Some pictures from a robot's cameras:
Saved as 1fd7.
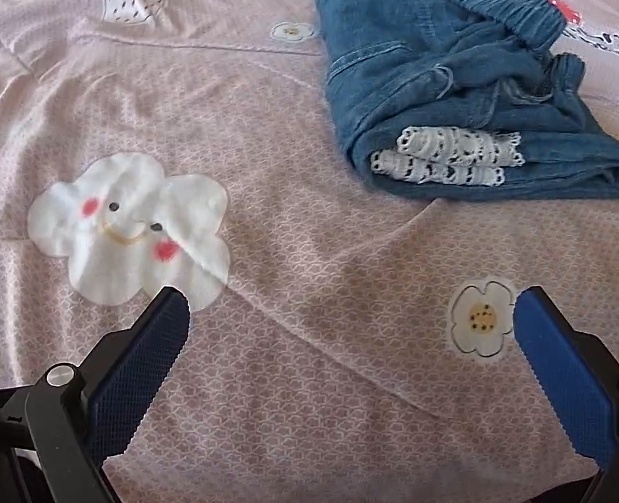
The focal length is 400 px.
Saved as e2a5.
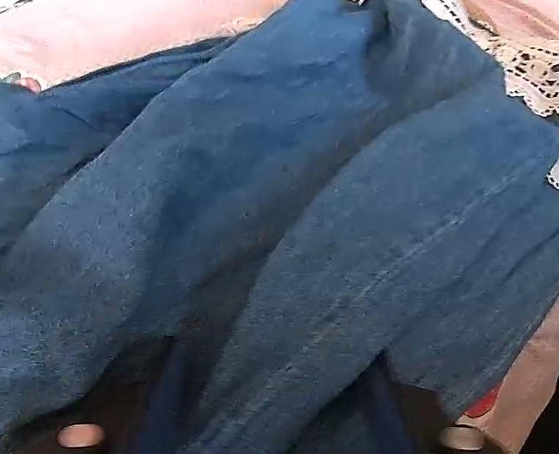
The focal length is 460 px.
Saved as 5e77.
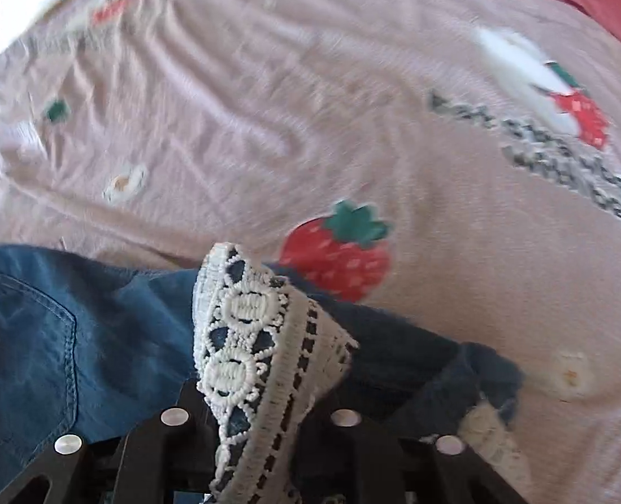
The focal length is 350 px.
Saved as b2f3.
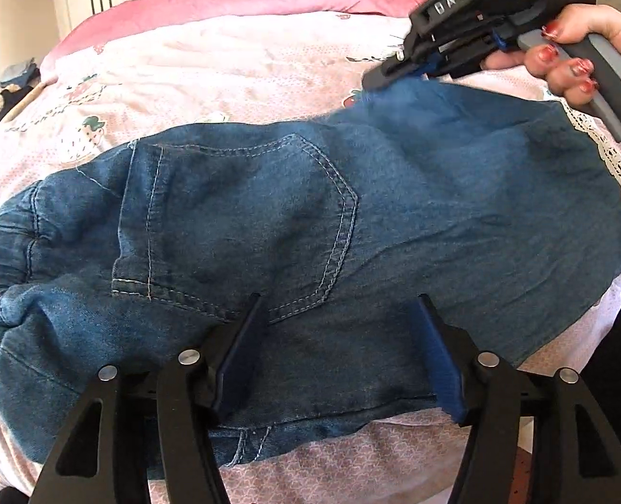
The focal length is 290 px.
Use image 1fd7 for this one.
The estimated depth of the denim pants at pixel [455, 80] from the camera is 0.155 m.
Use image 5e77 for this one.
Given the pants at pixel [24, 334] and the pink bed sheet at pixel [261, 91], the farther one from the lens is the pink bed sheet.
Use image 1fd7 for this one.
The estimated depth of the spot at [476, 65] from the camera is 0.157 m.
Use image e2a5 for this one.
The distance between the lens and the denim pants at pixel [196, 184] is 0.137 m.
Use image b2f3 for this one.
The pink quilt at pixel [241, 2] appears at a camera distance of 0.501 m.
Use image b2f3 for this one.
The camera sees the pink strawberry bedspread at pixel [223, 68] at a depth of 0.308 m.
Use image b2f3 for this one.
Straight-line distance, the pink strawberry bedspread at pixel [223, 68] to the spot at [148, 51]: 0.263 m.
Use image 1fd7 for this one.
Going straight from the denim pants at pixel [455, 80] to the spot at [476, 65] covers 0.016 m.
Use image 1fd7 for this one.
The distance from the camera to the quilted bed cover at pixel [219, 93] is 0.210 m.
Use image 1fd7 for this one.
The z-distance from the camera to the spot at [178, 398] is 0.134 m.
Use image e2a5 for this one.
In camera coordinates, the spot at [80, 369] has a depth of 0.104 m.
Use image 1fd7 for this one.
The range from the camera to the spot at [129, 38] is 0.245 m.
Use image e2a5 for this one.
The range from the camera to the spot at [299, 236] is 0.132 m.
